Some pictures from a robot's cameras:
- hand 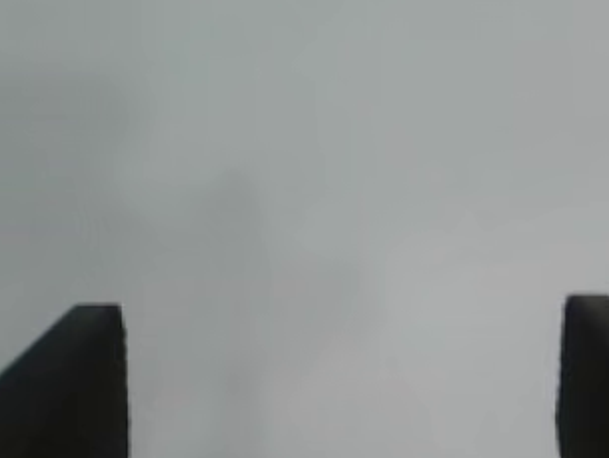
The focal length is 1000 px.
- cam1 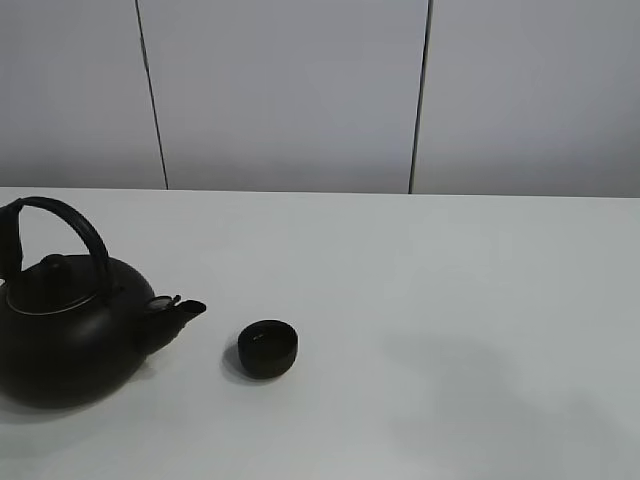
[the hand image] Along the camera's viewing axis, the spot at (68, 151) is 41.2 cm out.
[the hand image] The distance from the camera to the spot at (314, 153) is 40.0 cm.
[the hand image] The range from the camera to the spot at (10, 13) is 45.0 cm.
